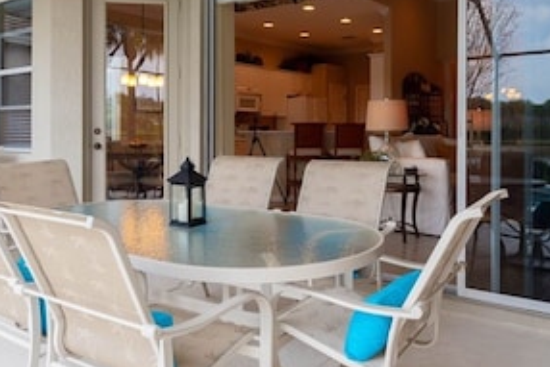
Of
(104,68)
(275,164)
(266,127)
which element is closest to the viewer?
(275,164)

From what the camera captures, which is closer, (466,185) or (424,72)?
(466,185)

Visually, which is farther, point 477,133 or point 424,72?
point 424,72

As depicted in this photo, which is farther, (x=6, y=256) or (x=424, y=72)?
(x=424, y=72)

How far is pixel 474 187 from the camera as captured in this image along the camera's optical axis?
3428mm

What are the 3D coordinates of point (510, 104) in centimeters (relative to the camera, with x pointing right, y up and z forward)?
(138, 47, 324)

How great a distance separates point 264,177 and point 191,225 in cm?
89

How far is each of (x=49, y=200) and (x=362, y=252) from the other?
6.69ft

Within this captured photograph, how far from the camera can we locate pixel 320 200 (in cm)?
298

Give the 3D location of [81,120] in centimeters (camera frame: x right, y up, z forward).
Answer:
(-170, 57, 479)

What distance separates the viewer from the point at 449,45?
951 cm

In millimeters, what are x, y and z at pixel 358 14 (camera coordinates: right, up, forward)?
(1294, 2651, 8406)

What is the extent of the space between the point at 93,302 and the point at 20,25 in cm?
461

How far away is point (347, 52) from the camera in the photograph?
480 inches

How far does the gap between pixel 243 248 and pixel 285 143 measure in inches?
313

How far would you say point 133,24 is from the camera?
16.0 feet

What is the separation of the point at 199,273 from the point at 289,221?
84 centimetres

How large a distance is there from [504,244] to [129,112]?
3.29 m

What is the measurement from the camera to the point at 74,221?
1385 millimetres

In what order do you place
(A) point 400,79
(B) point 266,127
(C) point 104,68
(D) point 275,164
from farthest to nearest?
(B) point 266,127 > (A) point 400,79 > (C) point 104,68 > (D) point 275,164

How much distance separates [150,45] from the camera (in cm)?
489

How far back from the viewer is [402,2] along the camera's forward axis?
8.12 metres

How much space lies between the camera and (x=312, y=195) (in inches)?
118
